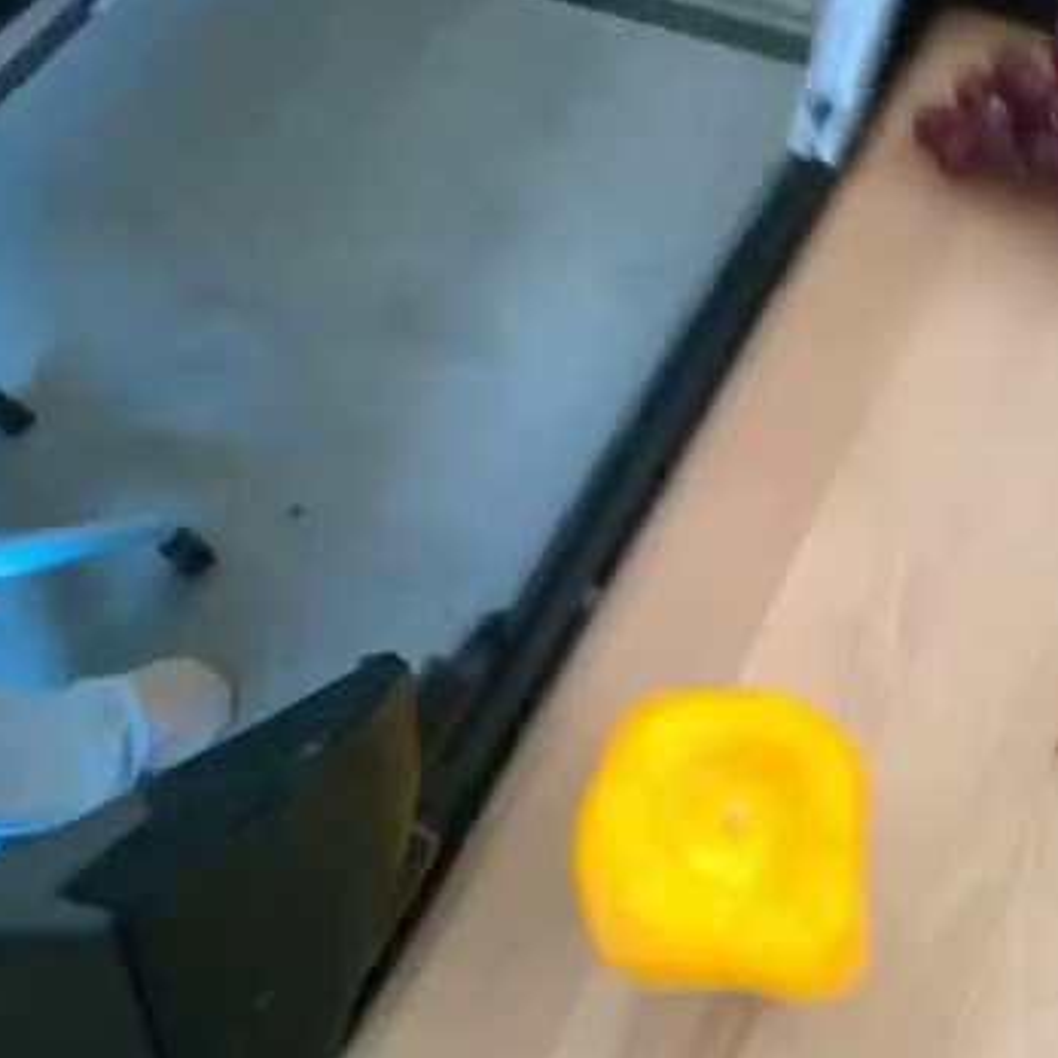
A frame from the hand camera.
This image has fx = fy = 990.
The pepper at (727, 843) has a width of 6.6 cm.
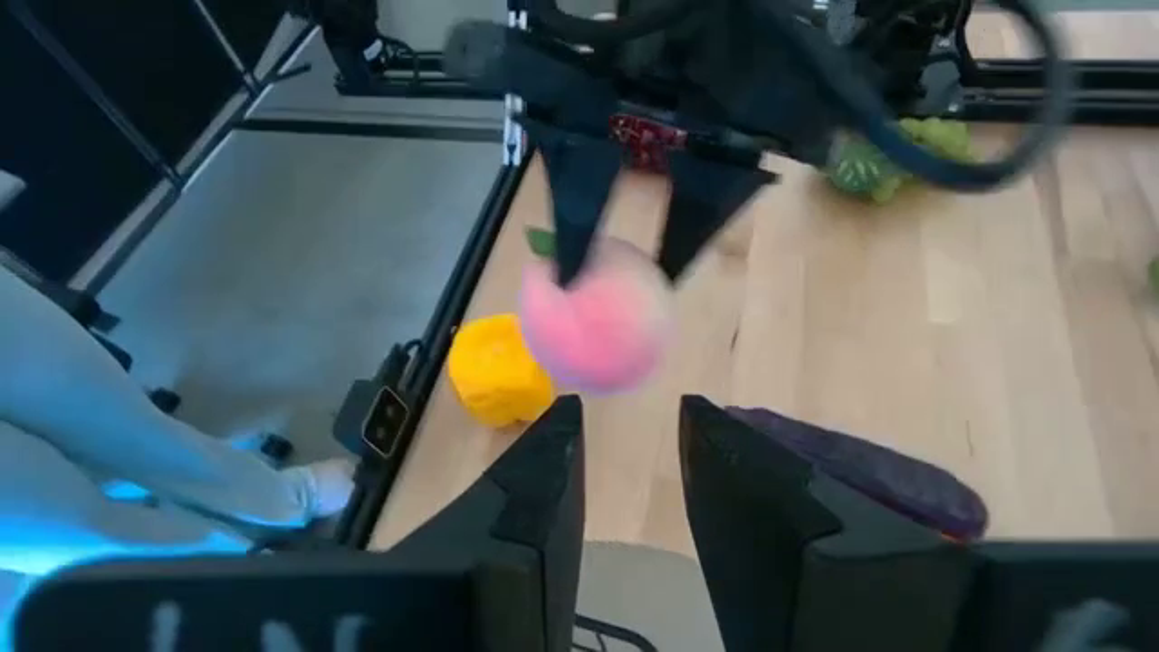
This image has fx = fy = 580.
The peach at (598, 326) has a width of 7.1 cm.
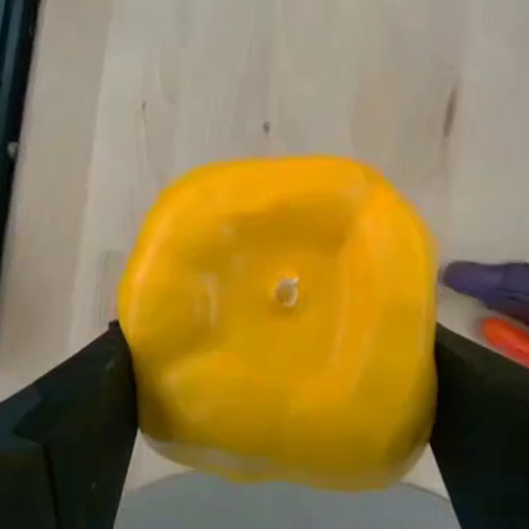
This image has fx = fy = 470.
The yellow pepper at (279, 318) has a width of 5.7 cm.
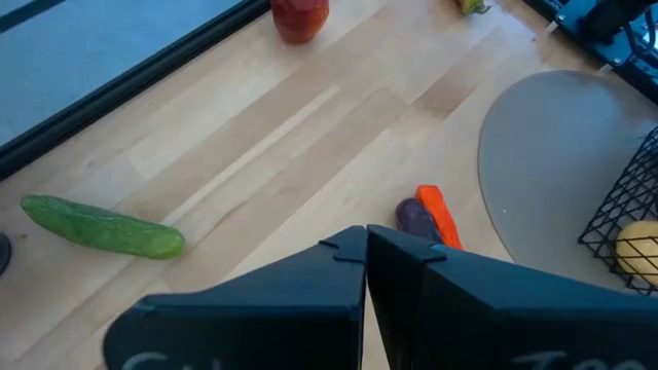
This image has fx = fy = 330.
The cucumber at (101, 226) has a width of 3.8 cm.
